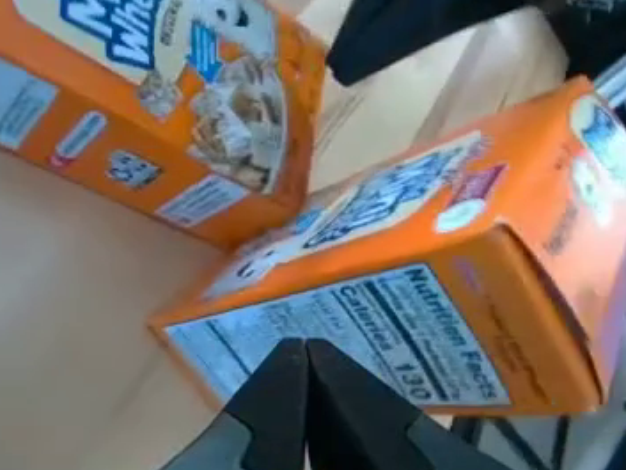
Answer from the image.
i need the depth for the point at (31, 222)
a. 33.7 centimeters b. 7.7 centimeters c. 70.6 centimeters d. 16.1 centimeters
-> d
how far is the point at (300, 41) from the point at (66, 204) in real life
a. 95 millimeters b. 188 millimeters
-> a
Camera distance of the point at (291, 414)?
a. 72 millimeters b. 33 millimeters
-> a
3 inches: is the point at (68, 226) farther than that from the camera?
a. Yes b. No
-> a
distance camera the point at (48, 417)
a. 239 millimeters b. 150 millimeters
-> b
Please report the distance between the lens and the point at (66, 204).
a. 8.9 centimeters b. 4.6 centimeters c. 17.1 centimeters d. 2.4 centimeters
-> c
